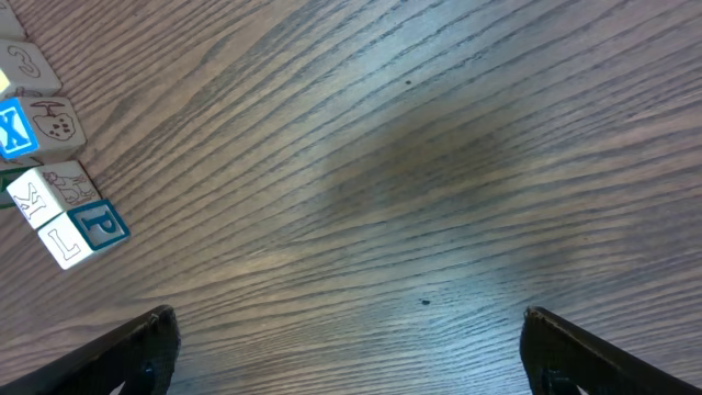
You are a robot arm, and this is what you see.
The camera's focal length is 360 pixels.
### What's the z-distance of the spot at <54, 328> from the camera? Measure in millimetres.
approximately 283 millimetres

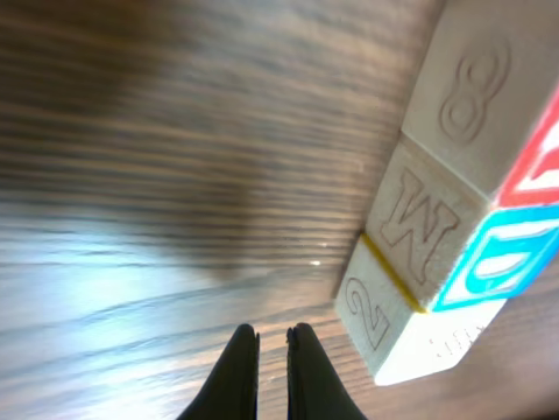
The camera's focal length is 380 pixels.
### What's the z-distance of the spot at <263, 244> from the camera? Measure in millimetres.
approximately 96 millimetres

